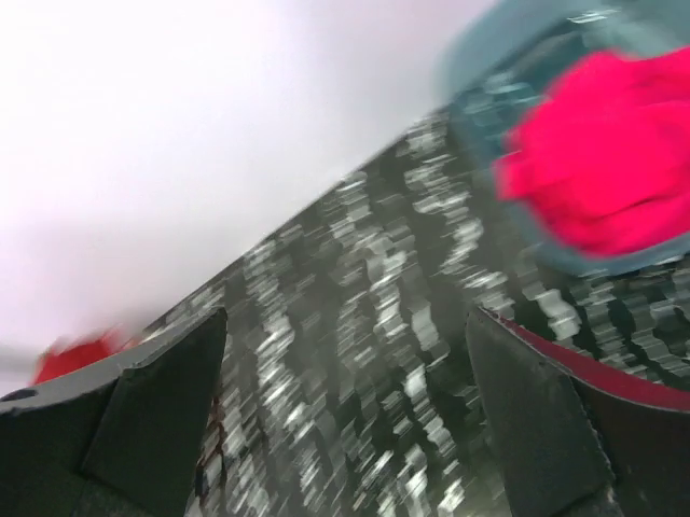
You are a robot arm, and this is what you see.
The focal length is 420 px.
the point at (597, 19) camera distance ... 19.5 inches
deeper object, the point at (403, 371) vs the point at (306, 239) ... The point at (306, 239)
the point at (478, 122) depth value ... 22.0 inches
nearer the camera, the point at (211, 481) or the point at (108, 318) ... The point at (211, 481)
the point at (421, 266) range from camera ... 21.4 inches
